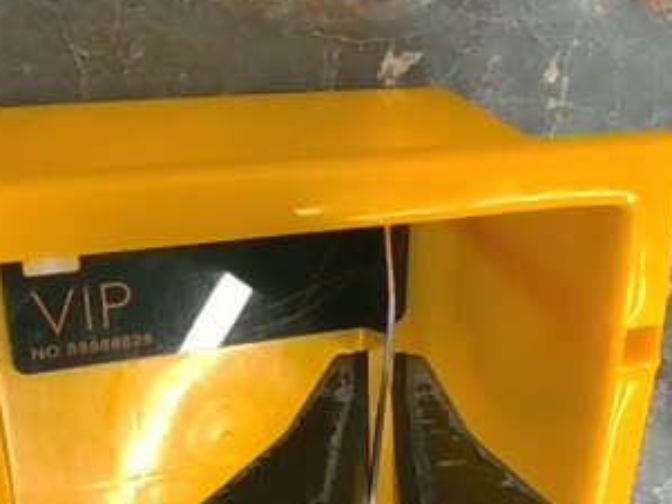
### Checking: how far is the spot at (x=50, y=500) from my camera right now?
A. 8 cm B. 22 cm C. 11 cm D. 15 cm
B

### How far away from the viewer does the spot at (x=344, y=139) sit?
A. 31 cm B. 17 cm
B

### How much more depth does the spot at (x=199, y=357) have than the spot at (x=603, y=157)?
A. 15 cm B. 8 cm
B

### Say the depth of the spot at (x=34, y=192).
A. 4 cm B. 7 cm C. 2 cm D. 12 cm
D

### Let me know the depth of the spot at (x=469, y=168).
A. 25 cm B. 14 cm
B

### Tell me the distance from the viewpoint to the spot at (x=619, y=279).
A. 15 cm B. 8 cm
A

